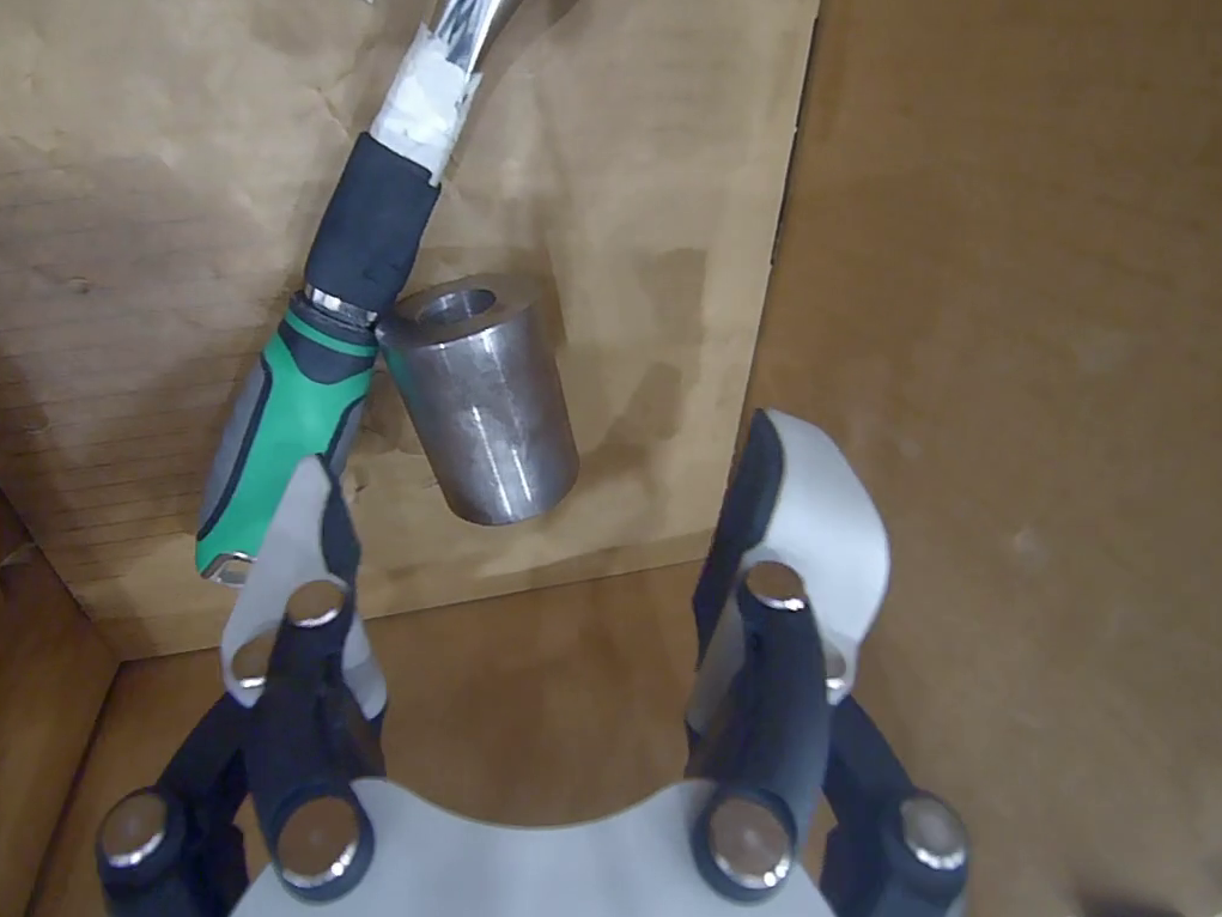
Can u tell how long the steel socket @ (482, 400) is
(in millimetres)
approx. 61 mm

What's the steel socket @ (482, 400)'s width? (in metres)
approx. 0.036 m

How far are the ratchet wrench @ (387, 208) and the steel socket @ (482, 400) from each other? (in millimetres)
approx. 45 mm

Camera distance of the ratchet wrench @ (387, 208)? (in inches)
approx. 4.7 in

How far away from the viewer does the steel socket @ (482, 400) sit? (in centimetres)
approx. 12.9 cm

